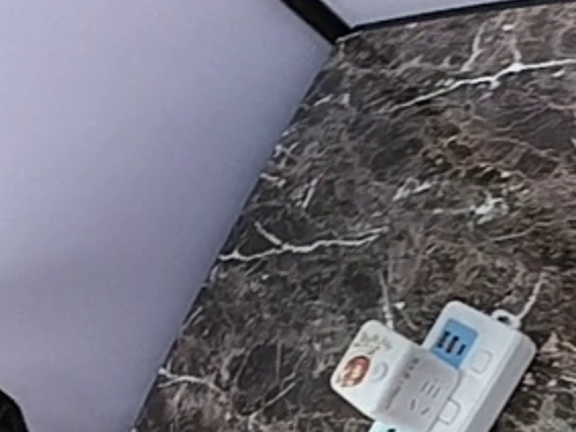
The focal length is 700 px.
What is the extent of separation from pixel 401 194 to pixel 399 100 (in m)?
0.139

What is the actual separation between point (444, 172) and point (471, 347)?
21.6cm

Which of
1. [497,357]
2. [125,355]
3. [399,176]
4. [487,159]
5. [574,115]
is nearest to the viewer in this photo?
[497,357]

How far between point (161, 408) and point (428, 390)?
0.452 metres

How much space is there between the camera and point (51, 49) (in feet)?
2.681

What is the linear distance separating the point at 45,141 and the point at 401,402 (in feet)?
1.883

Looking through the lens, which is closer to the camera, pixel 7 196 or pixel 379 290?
pixel 379 290

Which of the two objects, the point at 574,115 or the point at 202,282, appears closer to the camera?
the point at 574,115

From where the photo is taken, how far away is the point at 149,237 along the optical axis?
35.57 inches

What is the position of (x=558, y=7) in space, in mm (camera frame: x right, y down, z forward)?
(264, -214, 642)

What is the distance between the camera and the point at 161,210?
908mm

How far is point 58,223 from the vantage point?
83.8 centimetres

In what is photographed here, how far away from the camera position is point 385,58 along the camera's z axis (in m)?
0.834

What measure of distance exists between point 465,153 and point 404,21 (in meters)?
0.321

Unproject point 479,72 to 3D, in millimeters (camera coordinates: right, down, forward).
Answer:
(191, -148, 683)

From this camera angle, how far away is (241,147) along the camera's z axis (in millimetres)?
959

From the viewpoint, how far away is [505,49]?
669 mm

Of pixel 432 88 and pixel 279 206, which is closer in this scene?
pixel 432 88

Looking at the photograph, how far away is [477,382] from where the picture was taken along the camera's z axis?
45.4 centimetres

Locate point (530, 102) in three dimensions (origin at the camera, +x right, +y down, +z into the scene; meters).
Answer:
(0.218, -0.105, 0.603)

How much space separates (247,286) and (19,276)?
0.286m

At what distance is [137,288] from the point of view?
899mm

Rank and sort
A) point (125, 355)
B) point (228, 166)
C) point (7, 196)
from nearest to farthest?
point (7, 196)
point (125, 355)
point (228, 166)
